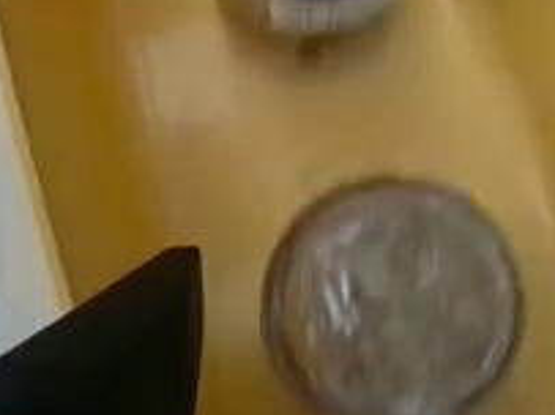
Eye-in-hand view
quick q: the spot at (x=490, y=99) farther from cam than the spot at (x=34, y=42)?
yes
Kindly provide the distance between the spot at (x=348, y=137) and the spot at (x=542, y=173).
4.2 cm
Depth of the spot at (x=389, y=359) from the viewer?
12.4 cm
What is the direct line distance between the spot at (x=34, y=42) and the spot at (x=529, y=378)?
11.5 cm
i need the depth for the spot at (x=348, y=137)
19.2 cm
